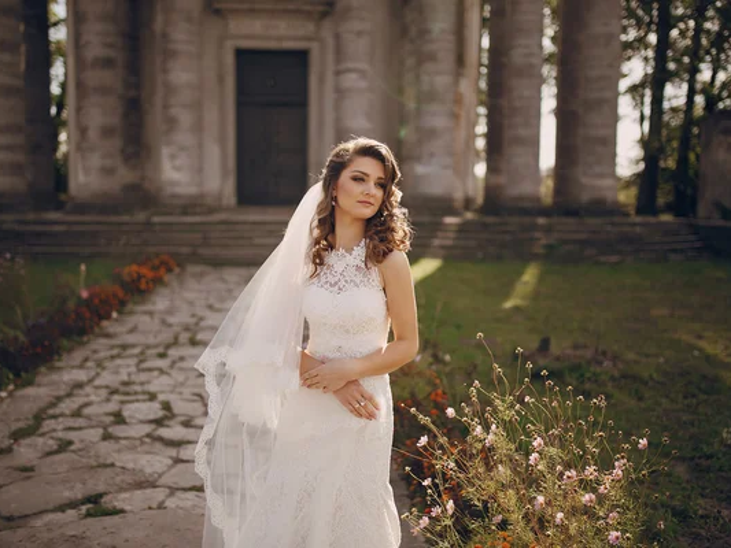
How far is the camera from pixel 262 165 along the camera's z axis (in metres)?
17.3

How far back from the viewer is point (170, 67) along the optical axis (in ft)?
49.2

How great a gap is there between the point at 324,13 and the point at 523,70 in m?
5.06

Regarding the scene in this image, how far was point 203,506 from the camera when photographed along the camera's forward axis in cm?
404

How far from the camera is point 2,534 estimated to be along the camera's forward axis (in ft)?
11.8

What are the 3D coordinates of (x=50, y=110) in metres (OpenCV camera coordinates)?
(-8.63, -4.49, 18.36)

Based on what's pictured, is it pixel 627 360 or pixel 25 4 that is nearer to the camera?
pixel 627 360

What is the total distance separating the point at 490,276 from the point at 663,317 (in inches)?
140

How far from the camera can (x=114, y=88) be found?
1511 centimetres

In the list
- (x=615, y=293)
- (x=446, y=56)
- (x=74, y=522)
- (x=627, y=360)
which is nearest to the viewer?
(x=74, y=522)

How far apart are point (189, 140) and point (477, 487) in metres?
13.5

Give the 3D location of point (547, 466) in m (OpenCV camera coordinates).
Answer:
(0.83, 0.88, 3.08)

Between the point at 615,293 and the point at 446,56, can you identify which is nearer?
the point at 615,293

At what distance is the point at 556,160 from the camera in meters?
17.8

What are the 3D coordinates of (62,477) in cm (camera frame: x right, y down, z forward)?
(-196, 132, 433)

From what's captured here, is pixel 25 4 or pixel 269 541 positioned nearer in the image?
pixel 269 541

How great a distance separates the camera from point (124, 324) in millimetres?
8714

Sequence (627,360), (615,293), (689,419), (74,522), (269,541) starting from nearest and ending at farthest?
(269,541)
(74,522)
(689,419)
(627,360)
(615,293)

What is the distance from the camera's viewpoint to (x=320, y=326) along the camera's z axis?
284 cm

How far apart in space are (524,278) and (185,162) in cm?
804

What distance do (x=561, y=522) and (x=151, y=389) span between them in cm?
450

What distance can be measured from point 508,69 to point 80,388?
43.4 ft

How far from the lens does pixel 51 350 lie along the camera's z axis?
23.2ft
